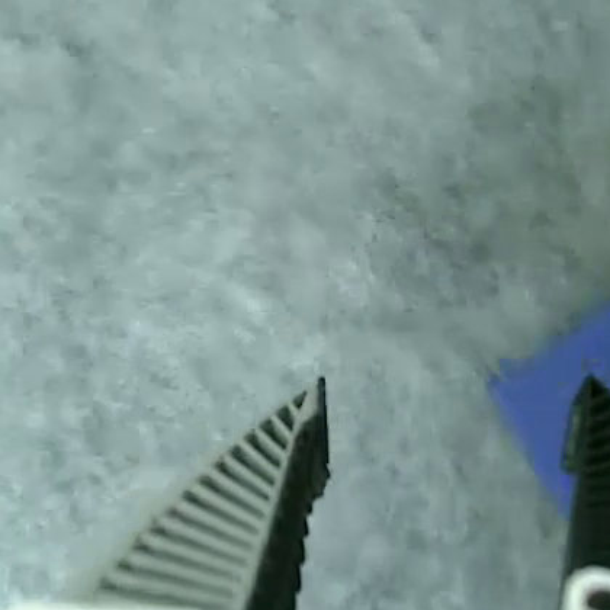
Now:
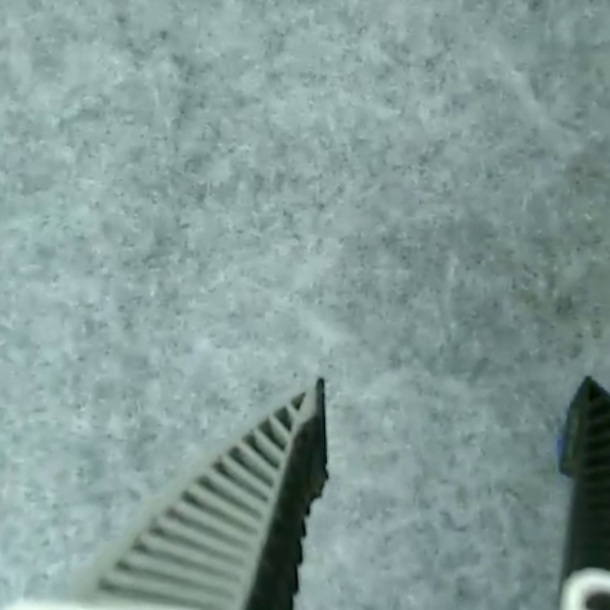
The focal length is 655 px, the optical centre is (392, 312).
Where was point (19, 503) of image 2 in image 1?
out of view
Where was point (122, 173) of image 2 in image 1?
[33, 167]
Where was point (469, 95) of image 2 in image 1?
[359, 43]
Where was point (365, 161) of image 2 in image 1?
[267, 126]
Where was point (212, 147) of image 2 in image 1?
[117, 130]
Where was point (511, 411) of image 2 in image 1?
[441, 359]
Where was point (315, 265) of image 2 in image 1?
[232, 236]
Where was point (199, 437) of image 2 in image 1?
[147, 417]
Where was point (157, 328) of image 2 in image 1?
[91, 317]
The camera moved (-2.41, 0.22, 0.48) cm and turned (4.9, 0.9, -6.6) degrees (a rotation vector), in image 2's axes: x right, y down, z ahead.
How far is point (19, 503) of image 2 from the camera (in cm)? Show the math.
Same point in image 1: out of view, so can't triangulate
Depth by eye: about 17.7 cm
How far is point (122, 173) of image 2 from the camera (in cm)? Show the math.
Same point in image 1: (33, 167)
Lens distortion: small
Corrected for the turn = (33, 167) rotated by (-4.9, -0.9, 6.6) degrees = (42, 183)
Disparity in x = 42 - 122 = -80 px
Pixels from centre = 42 - 392 = -350 px
Depth = (focal length * move right - pixels from centre * move ahead) / disparity = (655 * (-2.41) - (-350) * 0.48) / (-80) = (-1578.55 - (-168)) / (-80) = -1410.55 / (-80) = 17.6 cm
